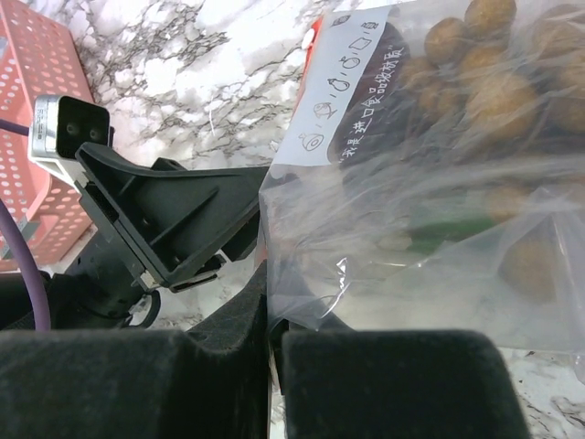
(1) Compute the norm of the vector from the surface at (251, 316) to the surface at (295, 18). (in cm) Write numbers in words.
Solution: Twenty-eight centimetres
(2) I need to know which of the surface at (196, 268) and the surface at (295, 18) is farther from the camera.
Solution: The surface at (295, 18)
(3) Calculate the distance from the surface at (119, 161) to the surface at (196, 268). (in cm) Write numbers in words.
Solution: Eight centimetres
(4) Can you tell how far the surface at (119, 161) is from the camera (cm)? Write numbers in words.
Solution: Twenty-one centimetres
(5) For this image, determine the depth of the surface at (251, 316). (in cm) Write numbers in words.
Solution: Nine centimetres
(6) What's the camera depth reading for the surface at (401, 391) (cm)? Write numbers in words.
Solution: Three centimetres
